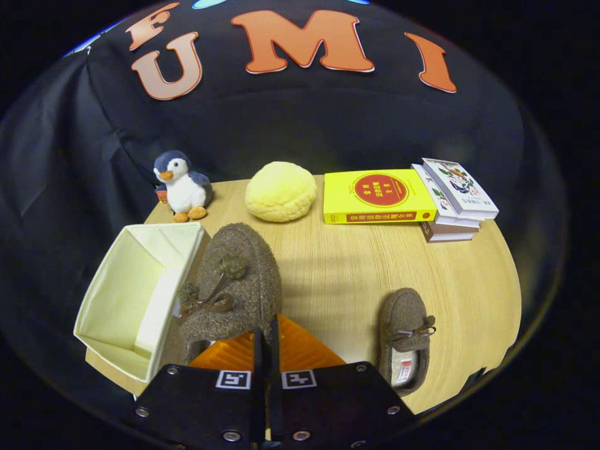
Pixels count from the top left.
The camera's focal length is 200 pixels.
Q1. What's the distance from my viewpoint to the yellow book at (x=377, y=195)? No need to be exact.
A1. Its depth is about 46 cm.

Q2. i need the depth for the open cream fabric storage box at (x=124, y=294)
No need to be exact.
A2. Around 27 cm.

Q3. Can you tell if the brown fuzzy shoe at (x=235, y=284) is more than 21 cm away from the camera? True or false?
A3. False

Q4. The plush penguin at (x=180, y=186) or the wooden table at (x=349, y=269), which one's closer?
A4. The wooden table, it seems.

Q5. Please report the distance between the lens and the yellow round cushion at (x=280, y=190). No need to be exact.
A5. 43 cm.

